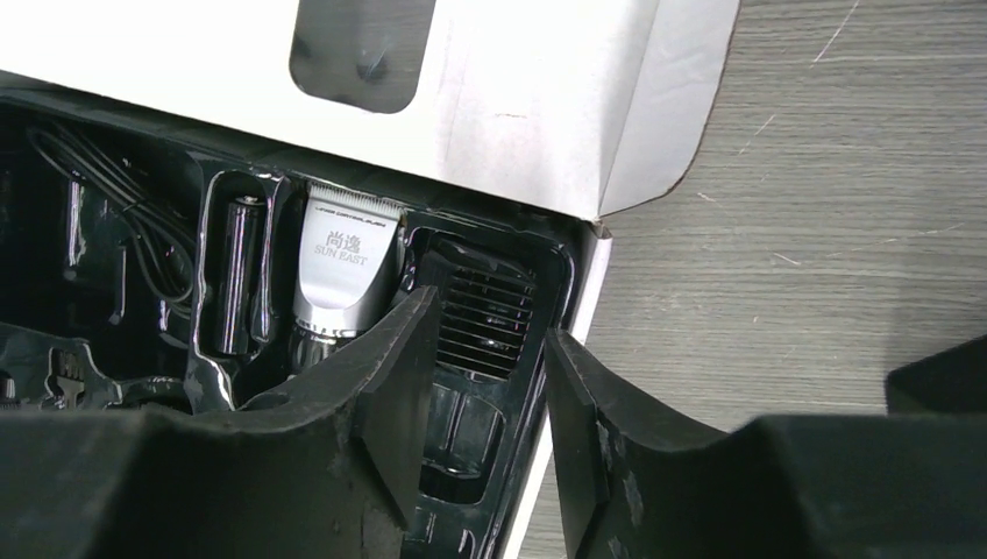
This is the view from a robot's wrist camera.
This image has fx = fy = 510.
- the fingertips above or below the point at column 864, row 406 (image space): above
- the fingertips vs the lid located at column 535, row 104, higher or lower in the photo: lower
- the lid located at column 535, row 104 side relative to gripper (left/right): right
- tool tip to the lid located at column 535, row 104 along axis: 7 centimeters
